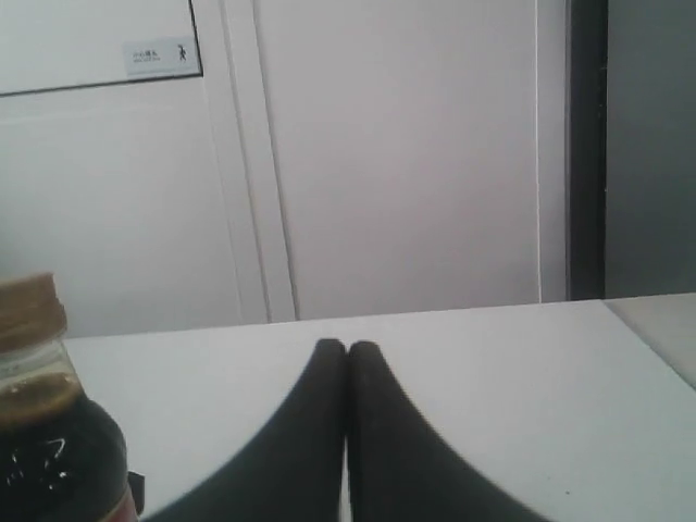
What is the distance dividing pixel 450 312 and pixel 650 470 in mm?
343

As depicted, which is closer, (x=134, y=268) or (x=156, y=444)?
(x=156, y=444)

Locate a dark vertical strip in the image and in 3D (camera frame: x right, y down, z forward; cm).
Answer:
(587, 147), at (44.9, -17.1, 100.9)

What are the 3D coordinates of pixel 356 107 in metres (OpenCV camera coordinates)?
(0.017, -0.257, 1.046)

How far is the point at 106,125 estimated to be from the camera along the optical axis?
108.8cm

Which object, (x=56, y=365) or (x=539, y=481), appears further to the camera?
(x=539, y=481)

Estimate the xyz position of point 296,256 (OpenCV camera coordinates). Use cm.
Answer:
(-10.7, 3.6, 112.0)

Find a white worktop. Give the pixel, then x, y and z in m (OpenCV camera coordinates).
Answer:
(522, 371), at (0.185, 0.140, 0.568)

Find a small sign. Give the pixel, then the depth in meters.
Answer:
(161, 56), 1.056 meters

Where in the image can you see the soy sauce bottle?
(49,446)

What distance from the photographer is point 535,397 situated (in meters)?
0.520

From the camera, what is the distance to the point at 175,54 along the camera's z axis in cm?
105.4

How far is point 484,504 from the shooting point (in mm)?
62

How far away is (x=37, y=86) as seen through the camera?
108.1 cm

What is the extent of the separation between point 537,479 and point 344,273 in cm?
73.3

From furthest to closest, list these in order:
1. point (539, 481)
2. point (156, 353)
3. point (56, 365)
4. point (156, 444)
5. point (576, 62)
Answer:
point (576, 62) > point (156, 353) > point (156, 444) > point (539, 481) > point (56, 365)

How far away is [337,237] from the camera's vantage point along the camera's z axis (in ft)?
3.630

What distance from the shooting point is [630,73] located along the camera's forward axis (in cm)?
95.7

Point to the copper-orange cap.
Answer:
[27,310]

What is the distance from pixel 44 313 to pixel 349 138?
87.2 cm

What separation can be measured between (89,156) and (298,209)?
17.28 inches

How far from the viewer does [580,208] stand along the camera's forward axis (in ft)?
3.428
